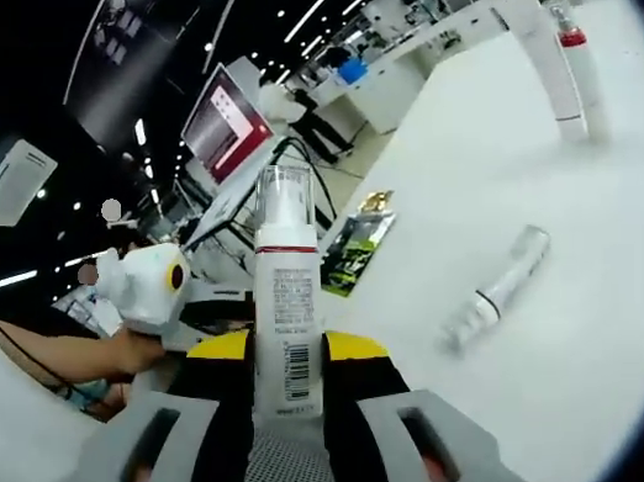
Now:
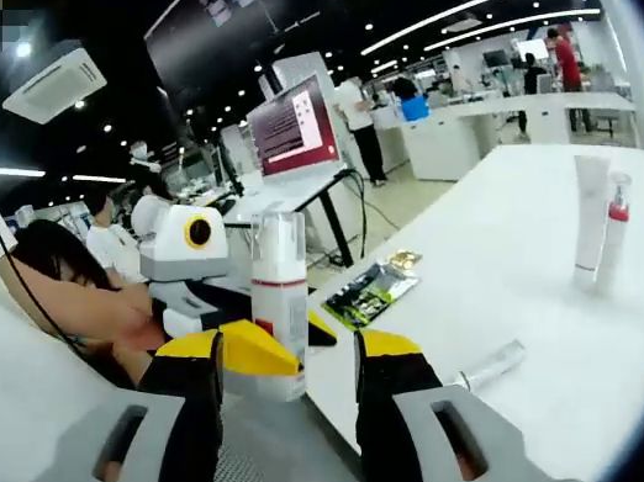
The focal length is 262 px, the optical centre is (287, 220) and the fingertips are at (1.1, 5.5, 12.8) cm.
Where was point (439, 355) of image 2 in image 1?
[444, 282]
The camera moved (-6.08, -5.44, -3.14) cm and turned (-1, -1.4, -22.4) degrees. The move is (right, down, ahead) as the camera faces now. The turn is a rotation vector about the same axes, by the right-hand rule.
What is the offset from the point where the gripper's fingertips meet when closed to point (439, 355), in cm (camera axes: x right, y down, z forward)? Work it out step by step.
Same point in image 1: (444, 282)
Lens distortion: too large to triangulate
Depth ≈ 25.7 cm
Right of the camera ≈ 19.3 cm
Down from the camera ≈ 17.2 cm
From the fingertips = (right, down, depth) − fingertips = (19.3, 17.2, 25.7) − (1.1, 5.5, 12.8) = (18.2, 11.7, 12.9) cm
Between the fingers? no
